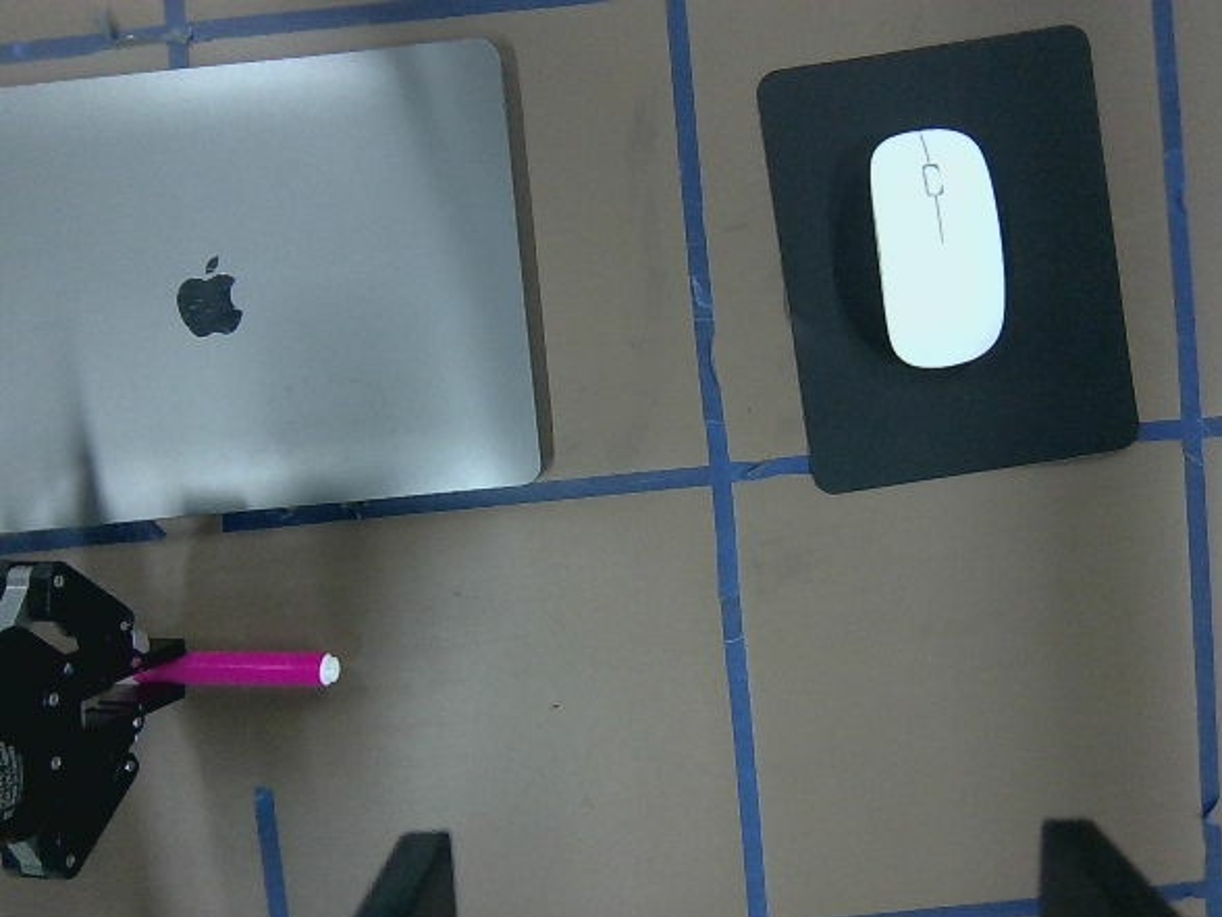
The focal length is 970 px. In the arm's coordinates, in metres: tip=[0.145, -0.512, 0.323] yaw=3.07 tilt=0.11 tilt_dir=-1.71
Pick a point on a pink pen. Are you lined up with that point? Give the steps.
Pink pen: pixel (196, 666)
Going straight down, the gripper lands at: (691, 611)
Error right in the picture ~ -0.237 m
Error up in the picture ~ -0.017 m
Picture right, in the arm's axes = (cos(yaw), sin(yaw)) = (cos(3.07), sin(3.07)) = (-0.997, 0.072)
Picture up, in the arm's axes = (-sin(yaw), cos(yaw)) = (-0.072, -0.997)
Move = error right * picture right + error up * picture up = -0.237 * (-0.997, 0.072) + (-0.017) * (-0.072, -0.997) = (0.238, 0.000) m
New position = tip + move = (0.145, -0.512) + (0.238, 0.000) = (0.383, -0.512) m
Length of the move = sqrt(0.238**2 + 0.000**2) = 0.238 m
Lined up (within 0.02 m)? 0.238 >= 0.02, so no
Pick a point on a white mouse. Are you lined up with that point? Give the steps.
White mouse: pixel (936, 206)
Going straight down, the gripper lands at: (691, 611)
Error right in the picture ~ 0.118 m
Error up in the picture ~ 0.192 m
Picture right, in the arm's axes = (cos(yaw), sin(yaw)) = (cos(3.07), sin(3.07)) = (-0.997, 0.072)
Picture up, in the arm's axes = (-sin(yaw), cos(yaw)) = (-0.072, -0.997)
Move = error right * picture right + error up * picture up = 0.118 * (-0.997, 0.072) + 0.192 * (-0.072, -0.997) = (-0.131, -0.183) m
New position = tip + move = (0.145, -0.512) + (-0.131, -0.183) = (0.014, -0.695) m
Length of the move = sqrt((-0.131)**2 + (-0.183)**2) = 0.225 m
Lined up (within 0.02 m)? 0.225 >= 0.02, so no
